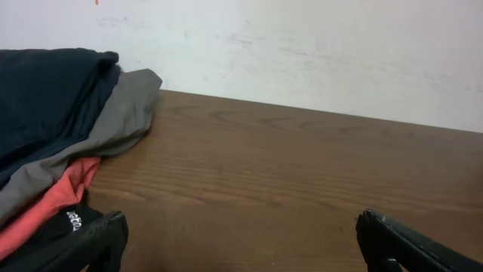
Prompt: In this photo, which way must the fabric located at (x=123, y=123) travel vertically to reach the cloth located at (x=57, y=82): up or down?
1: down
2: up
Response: 2

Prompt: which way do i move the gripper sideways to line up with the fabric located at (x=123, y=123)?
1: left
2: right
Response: 1

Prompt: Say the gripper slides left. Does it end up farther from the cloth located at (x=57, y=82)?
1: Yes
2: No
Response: 2

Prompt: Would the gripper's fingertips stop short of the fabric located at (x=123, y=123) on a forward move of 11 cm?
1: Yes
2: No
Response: 1

